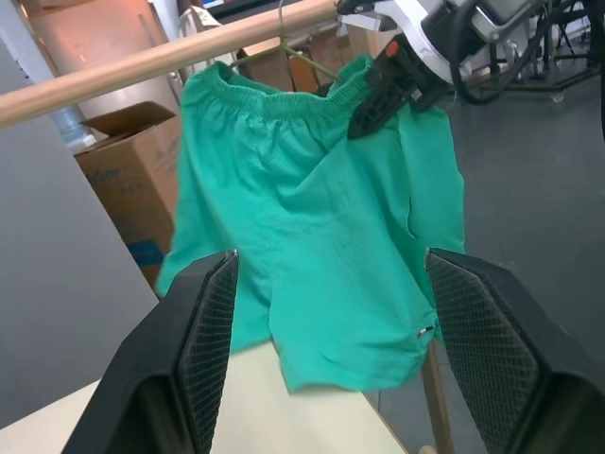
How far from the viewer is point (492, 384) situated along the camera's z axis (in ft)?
0.236

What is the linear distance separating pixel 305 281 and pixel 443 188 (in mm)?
170

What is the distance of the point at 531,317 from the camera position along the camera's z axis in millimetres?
66

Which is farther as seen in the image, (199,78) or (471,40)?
(199,78)

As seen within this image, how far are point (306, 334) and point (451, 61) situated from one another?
279 millimetres

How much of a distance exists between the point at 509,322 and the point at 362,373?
0.312 meters

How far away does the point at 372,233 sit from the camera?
0.376 metres

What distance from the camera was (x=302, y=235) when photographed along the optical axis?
1.347 feet

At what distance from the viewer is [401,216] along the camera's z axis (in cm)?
36.9

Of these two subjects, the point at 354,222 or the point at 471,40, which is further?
the point at 354,222

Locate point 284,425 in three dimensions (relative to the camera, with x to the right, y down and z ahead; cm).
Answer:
(-1.6, 17.2, 32.4)

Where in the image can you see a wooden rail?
[161, 62]

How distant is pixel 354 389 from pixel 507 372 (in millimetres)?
305

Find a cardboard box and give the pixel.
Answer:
[122,170]

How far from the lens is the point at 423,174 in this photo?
1.118 feet

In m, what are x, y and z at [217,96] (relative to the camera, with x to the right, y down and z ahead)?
(-0.091, -0.143, 0.400)

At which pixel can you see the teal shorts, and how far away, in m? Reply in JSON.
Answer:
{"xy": [321, 217], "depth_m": 0.404}

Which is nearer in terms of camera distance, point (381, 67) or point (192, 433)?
point (192, 433)

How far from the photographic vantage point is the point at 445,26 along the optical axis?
25.6 centimetres

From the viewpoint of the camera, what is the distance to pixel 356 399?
1.098 feet
